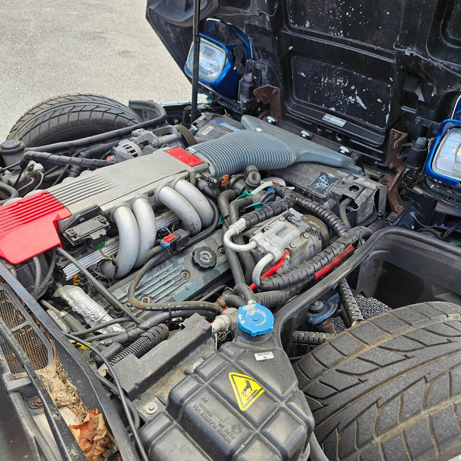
1. Which sits further from the lens, pixel <354, 367> or the headlight lens seen at <208, 60>?
a: the headlight lens seen at <208, 60> b: pixel <354, 367>
a
2. how about pixel <375, 330>, is it farther than 3m from the camera
a: No b: Yes
a
3. How far is pixel <404, 352> from where the picture was taken?
a: 0.92m b: 1.36m
b
4. How far away does pixel <219, 375> sit from the point where this was shot?
a: 0.59m b: 0.86m c: 1.83m d: 1.25m
d
5. Estimate the distance that separates pixel <404, 352> and the headlight lens seen at <208, 60>.
a: 1.17m b: 0.71m
a
